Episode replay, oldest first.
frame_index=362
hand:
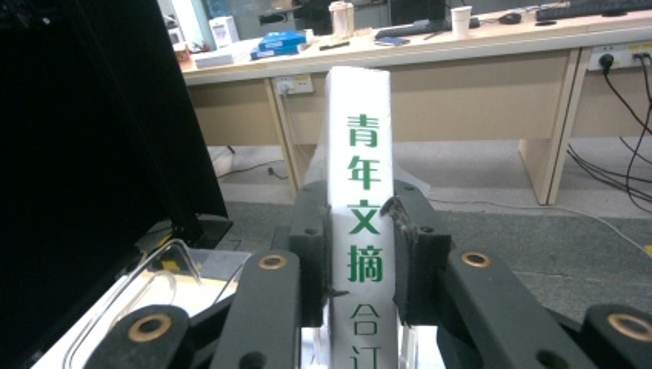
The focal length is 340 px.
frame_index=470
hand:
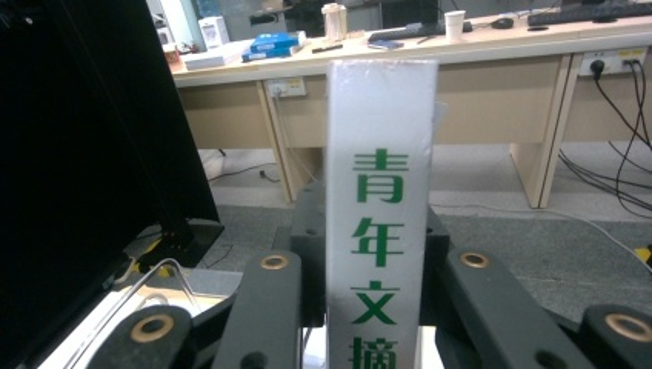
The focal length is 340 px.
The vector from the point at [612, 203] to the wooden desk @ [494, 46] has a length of 0.92 metres.
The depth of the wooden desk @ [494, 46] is 1.17 metres.
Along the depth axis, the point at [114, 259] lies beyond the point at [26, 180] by 0.34 metres.
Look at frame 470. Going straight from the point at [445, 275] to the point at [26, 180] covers 1.42 metres.
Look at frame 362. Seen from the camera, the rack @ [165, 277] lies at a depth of 0.34 metres.
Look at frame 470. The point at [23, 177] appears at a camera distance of 1.07 metres.
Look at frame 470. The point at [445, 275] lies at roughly 0.08 metres from the camera.
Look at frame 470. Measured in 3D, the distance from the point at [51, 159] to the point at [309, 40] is 1.22 metres.
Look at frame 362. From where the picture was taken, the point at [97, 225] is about 1.32 metres away.
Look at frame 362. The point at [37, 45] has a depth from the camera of 1.07 metres.
